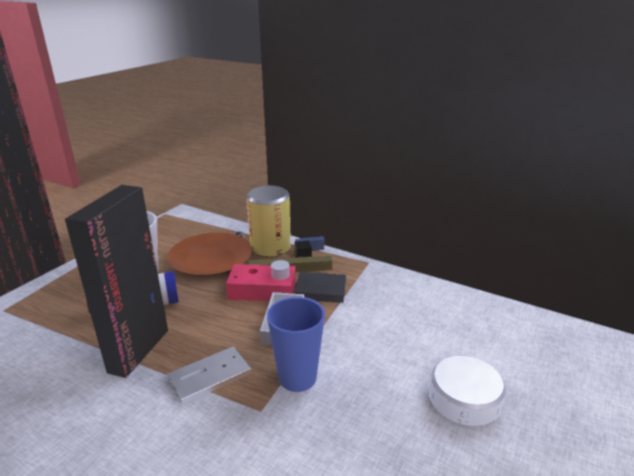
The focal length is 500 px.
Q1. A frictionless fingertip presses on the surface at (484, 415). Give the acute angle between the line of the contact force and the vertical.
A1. 90 deg

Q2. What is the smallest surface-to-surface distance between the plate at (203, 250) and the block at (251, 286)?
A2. 8 millimetres

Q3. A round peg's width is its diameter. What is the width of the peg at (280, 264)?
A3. 28 millimetres

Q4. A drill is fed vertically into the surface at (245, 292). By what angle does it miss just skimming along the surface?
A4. 0 deg

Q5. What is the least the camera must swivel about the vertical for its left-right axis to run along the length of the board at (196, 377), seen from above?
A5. 34 deg

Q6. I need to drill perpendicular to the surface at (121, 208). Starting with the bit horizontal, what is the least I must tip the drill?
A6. 1 deg

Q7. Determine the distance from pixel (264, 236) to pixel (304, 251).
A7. 73 millimetres

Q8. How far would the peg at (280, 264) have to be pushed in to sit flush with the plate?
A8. 18 millimetres

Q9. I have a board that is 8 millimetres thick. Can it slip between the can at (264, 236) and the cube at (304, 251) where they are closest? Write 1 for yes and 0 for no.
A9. 1

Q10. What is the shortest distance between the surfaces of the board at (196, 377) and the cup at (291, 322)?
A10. 35 millimetres

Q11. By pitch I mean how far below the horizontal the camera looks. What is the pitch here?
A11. 29 deg

